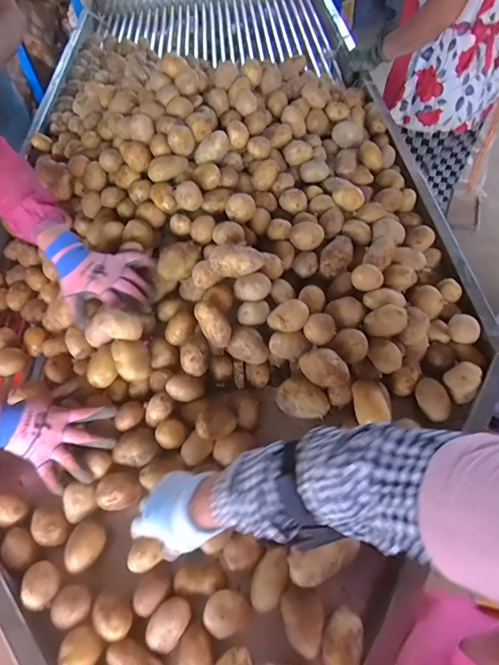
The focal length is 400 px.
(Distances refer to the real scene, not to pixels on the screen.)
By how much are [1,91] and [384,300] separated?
47.23 inches

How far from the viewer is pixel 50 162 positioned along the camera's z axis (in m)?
0.890

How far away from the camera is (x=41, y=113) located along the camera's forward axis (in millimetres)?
1188

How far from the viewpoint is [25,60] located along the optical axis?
6.536ft

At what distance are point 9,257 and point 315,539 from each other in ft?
2.752

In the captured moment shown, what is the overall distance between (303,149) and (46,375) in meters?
0.665

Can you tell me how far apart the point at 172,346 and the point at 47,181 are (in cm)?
52.3

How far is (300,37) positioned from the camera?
1.446m

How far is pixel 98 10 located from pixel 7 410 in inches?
71.28

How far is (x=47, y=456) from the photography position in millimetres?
569

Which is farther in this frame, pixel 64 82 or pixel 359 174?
pixel 64 82

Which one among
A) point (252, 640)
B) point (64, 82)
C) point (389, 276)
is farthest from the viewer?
point (64, 82)

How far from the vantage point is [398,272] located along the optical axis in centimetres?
67.7

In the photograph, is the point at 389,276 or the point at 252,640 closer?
the point at 252,640

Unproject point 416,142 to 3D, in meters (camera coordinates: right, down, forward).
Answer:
(0.532, -0.605, 1.263)

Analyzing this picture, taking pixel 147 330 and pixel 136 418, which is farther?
pixel 147 330

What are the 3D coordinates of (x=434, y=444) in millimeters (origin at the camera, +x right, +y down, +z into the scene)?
(136, 82, 292)

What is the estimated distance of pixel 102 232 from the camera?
0.746 metres

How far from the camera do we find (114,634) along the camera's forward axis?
18.53 inches

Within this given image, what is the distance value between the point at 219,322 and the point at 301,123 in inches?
21.80

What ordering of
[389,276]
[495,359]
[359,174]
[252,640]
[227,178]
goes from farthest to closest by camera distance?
[359,174], [227,178], [389,276], [495,359], [252,640]

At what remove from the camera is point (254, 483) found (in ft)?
1.266

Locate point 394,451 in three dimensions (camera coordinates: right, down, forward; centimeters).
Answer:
(11.4, 9.4, 31.0)
